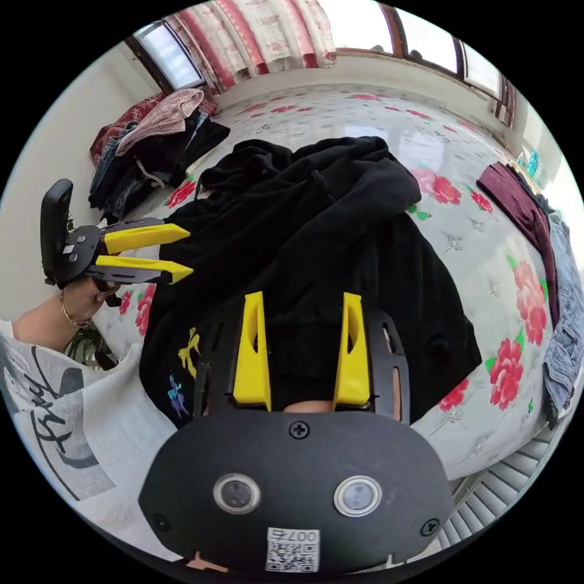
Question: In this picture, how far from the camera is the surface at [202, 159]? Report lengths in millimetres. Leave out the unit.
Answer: 512

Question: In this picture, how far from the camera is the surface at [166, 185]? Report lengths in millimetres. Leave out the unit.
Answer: 495

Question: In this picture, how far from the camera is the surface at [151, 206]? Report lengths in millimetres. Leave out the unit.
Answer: 515

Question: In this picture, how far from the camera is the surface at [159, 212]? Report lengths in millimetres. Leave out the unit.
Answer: 467

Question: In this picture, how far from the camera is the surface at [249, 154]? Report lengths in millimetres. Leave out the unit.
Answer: 333

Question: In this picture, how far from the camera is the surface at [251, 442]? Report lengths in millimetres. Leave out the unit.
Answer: 41

